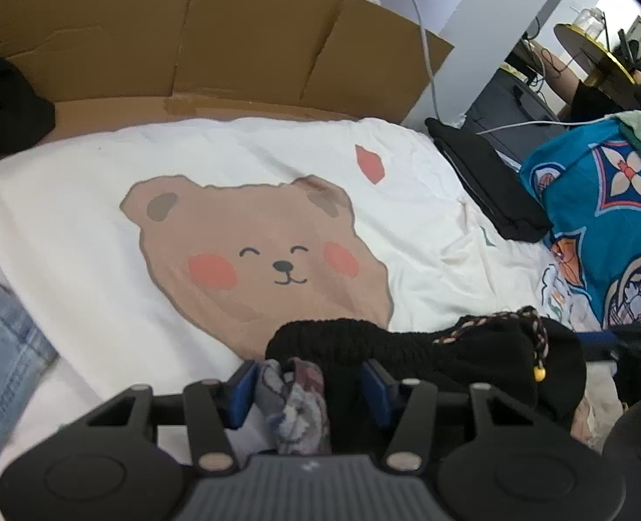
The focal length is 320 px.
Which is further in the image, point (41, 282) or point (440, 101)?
point (440, 101)

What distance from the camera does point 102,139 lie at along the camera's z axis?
0.256 meters

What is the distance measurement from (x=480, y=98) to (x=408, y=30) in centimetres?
64.5

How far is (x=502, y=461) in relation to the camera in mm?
49

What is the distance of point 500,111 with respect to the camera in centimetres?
89.2

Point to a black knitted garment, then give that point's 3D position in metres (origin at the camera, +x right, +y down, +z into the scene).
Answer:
(400,345), at (0.049, 0.052, 0.189)

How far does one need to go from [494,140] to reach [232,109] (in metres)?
0.915

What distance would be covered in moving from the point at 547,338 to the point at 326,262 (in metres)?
0.202

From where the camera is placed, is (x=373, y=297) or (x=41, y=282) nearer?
(x=41, y=282)

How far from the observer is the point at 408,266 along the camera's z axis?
32.1 cm

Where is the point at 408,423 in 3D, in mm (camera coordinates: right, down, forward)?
(22, 40, 70)

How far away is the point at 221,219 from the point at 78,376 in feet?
0.540

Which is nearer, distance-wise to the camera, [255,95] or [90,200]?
[90,200]

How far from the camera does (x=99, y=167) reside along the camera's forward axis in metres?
0.234

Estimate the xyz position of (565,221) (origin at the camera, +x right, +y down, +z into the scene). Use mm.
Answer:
(558, -104, 572)

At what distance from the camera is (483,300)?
1.121 ft

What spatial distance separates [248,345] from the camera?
20.0 cm

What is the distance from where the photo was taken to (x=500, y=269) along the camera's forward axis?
417mm
